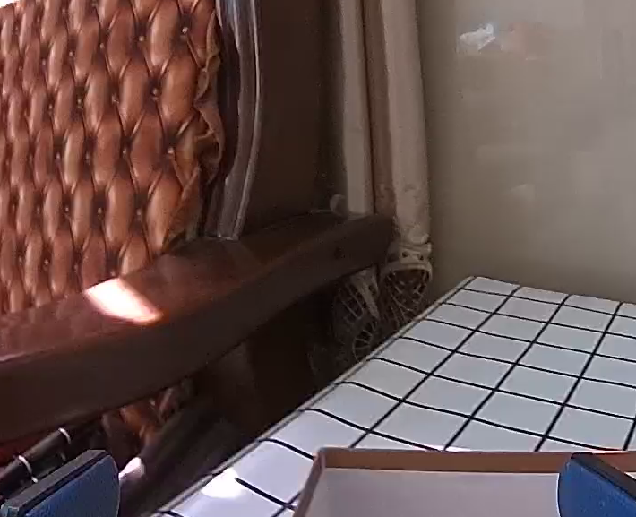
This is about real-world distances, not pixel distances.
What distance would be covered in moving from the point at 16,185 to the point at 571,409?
1.975ft

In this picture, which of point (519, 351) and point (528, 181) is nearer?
point (519, 351)

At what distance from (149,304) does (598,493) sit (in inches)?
13.26

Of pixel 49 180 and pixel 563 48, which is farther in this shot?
pixel 49 180

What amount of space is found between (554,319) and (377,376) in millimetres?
172

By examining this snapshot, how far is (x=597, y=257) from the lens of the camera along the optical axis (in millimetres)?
577

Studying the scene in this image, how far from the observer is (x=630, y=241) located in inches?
21.84

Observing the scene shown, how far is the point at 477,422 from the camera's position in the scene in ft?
1.259

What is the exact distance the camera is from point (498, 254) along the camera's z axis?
2.086ft

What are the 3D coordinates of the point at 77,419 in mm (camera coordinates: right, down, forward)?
(-133, 87, 344)

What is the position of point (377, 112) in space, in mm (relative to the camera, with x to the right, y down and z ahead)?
(56, -138, 623)

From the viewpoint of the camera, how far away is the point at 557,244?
1.962 ft

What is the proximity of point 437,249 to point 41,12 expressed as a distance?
51.0 cm

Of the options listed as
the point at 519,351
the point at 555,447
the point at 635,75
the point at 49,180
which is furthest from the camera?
the point at 49,180

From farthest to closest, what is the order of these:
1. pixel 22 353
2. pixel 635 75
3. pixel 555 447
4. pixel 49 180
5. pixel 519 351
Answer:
pixel 49 180 → pixel 635 75 → pixel 519 351 → pixel 555 447 → pixel 22 353

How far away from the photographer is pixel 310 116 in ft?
1.917

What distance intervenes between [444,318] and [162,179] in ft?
0.851

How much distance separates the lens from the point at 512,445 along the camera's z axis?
1.171ft

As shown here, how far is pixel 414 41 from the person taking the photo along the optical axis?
0.603 meters

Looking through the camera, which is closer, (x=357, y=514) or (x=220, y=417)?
(x=357, y=514)

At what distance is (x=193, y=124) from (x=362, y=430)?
0.292 meters

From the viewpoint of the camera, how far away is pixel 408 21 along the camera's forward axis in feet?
1.954

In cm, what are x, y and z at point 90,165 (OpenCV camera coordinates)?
(-21.5, -8.9, 60.5)
